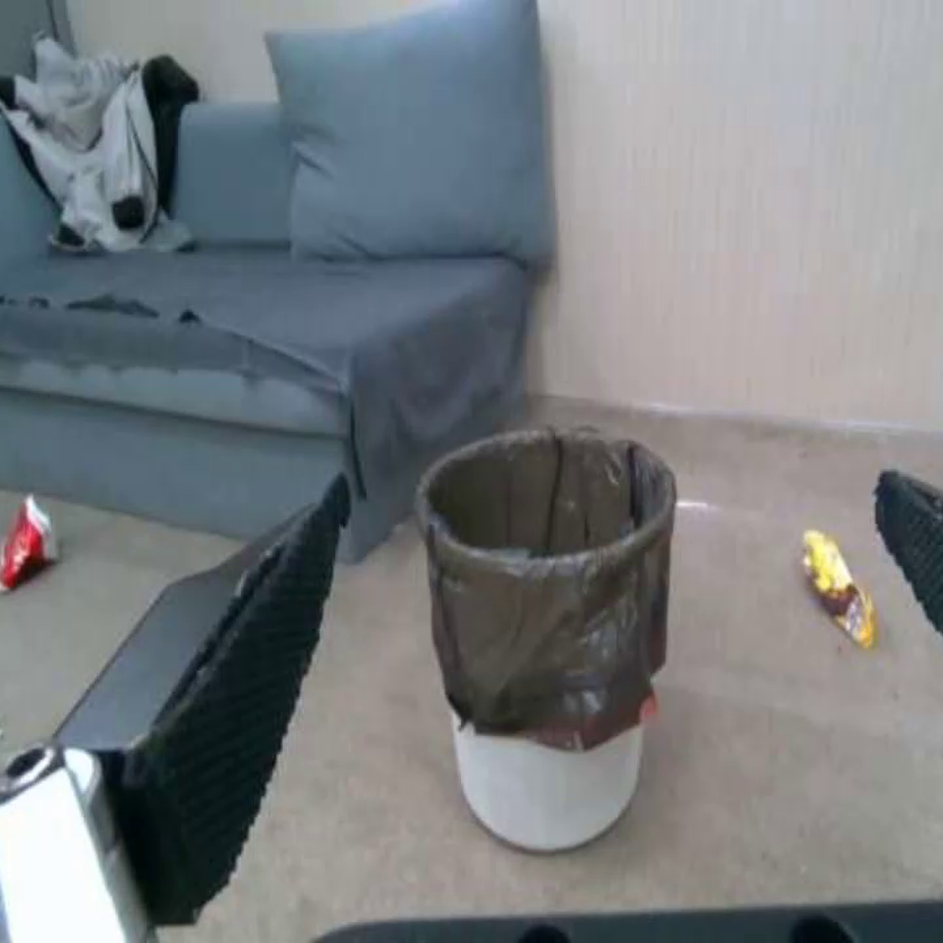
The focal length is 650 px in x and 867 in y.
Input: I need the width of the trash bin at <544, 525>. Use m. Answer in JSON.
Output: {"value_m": 0.210}
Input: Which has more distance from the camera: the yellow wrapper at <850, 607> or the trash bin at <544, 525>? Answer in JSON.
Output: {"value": "yellow wrapper"}
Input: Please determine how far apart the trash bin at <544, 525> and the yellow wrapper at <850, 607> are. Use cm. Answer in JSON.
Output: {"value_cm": 47.8}
